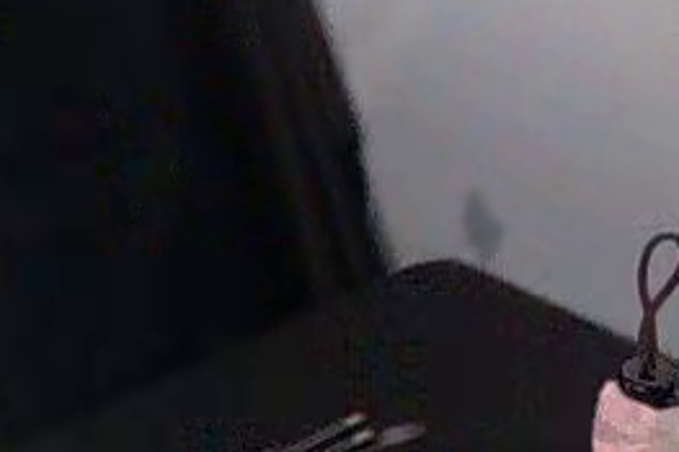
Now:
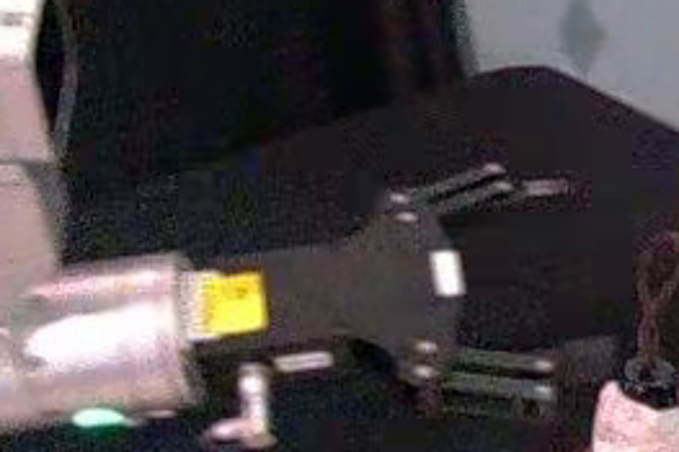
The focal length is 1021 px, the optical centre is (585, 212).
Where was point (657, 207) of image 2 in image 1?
[557, 401]
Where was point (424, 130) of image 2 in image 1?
[339, 339]
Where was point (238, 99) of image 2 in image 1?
[163, 323]
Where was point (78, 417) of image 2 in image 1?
out of view
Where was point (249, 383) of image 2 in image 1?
out of view
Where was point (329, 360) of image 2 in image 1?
out of view
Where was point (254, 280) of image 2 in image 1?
out of view
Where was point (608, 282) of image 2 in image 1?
out of view
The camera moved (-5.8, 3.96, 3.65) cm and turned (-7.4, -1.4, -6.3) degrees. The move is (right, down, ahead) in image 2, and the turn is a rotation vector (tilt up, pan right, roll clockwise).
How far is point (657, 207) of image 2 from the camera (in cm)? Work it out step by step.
Same point in image 1: (557, 401)
Lens distortion: small
Corrected for the turn = (557, 401) rotated by (7.4, 1.4, 6.3) degrees = (569, 264)
Shift in x = 569 - 657 = -88 px
Pixels from centre = 569 - 585 = -16 px
Depth = (focal length * move right - pixels from centre * move ahead) / shift = (1021 * (-5.8) - (-16) * 3.65) / (-88) = (-5921.8 - (-58.4)) / (-88) = -5863.4 / (-88) = 66.6 cm
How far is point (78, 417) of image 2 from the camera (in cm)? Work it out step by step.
Same point in image 1: out of view, so can't triangulate
Depth by eye: about 34.2 cm
